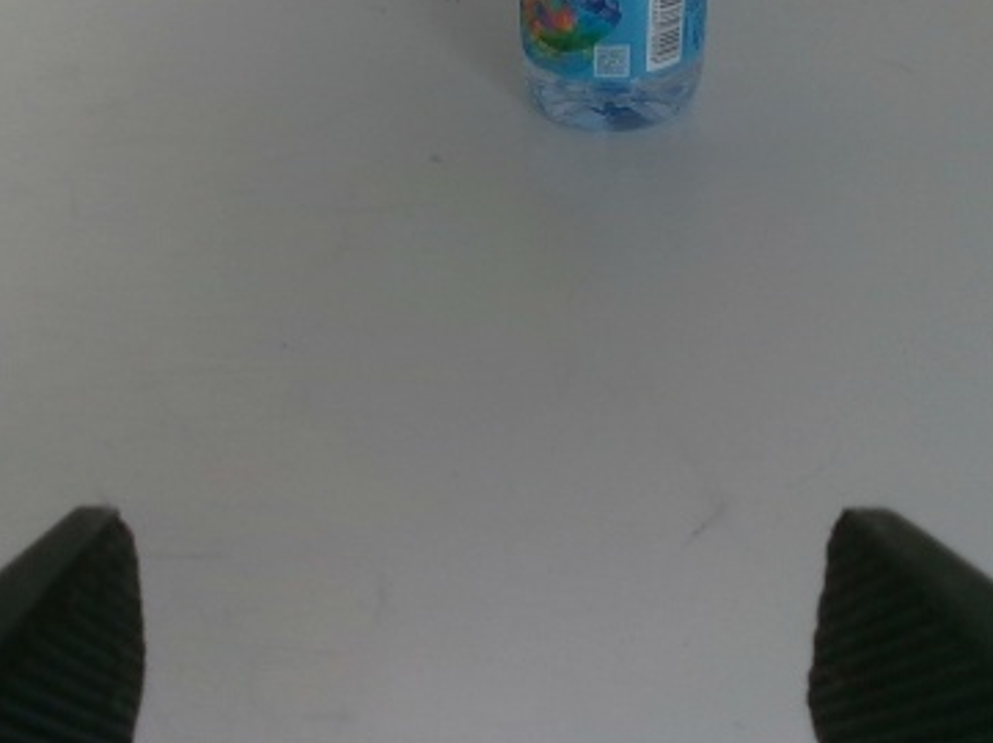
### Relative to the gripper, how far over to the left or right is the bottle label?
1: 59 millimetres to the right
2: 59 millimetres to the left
1

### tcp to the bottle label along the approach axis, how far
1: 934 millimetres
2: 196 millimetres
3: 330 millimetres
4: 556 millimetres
3

